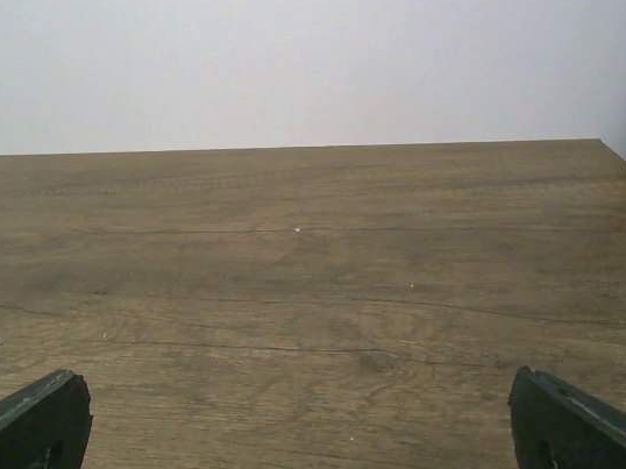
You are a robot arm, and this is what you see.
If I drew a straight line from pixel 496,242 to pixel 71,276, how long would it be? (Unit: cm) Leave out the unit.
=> 31.3
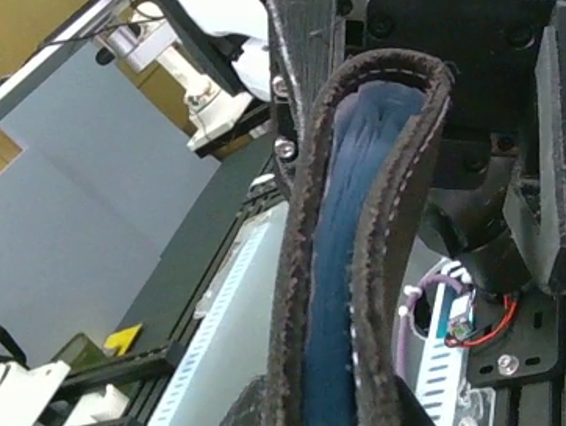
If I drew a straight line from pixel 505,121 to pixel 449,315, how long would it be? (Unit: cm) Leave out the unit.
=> 36.3
